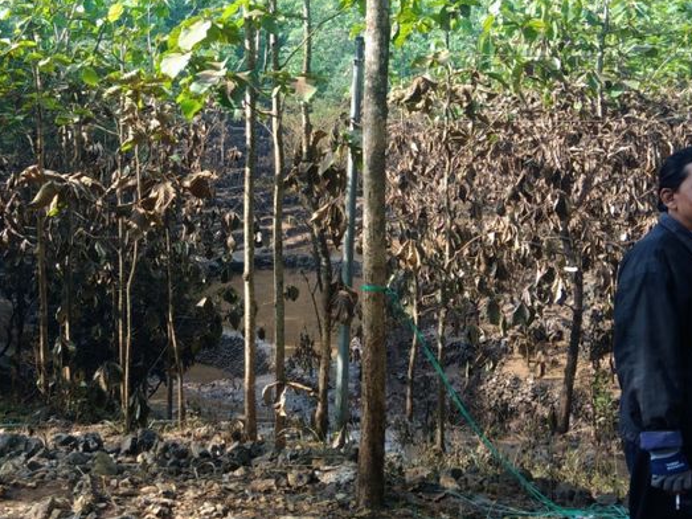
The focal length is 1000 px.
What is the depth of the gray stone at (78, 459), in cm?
505.9
